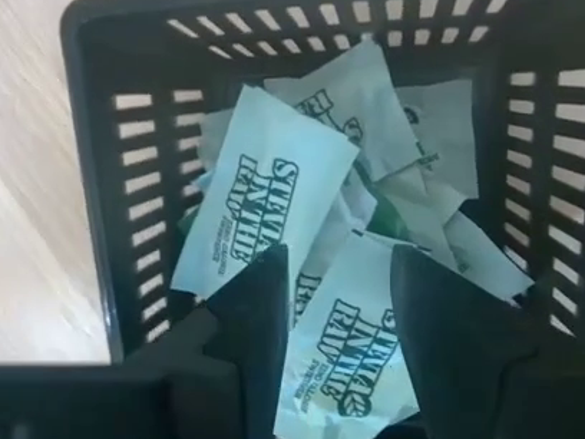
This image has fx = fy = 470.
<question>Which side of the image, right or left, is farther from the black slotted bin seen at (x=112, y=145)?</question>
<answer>Right.</answer>
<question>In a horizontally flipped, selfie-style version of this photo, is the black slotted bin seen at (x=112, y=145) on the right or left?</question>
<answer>Right.</answer>
